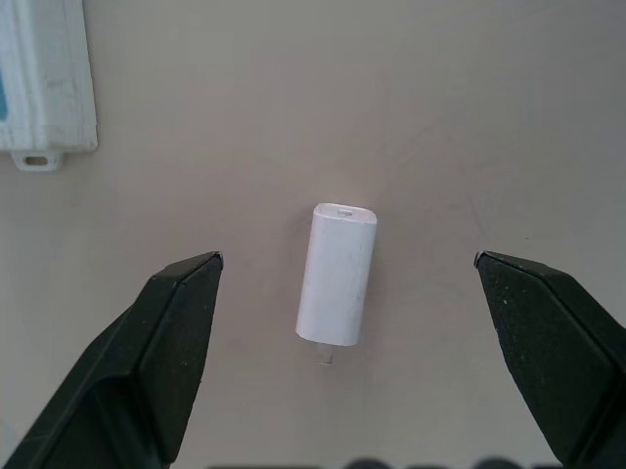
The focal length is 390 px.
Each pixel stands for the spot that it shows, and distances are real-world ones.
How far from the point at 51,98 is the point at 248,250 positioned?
0.332ft

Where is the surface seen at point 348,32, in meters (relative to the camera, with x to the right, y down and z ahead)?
(0.014, -0.076, 0.143)

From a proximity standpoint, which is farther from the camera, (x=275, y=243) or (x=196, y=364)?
(x=275, y=243)

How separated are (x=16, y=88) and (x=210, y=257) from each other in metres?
0.119

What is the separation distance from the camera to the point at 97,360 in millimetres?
61

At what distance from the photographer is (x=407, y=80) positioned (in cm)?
14.5

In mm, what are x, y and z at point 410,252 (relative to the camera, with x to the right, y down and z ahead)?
(41, 7, 160)

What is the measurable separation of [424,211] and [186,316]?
0.362 ft

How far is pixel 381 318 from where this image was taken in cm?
16.5

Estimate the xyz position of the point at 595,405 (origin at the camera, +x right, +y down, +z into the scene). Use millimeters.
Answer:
(46, 28, 62)

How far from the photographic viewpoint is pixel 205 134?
15.8 cm

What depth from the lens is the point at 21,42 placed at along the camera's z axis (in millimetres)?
146

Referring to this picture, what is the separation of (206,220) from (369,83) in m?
0.087

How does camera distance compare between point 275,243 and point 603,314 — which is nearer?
point 603,314

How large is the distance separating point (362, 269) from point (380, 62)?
79mm

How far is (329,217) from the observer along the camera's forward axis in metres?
0.135

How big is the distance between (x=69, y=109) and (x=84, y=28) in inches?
1.29

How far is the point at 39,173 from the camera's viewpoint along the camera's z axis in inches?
6.67

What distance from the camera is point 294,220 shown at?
0.530ft

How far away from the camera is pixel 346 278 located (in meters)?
0.140
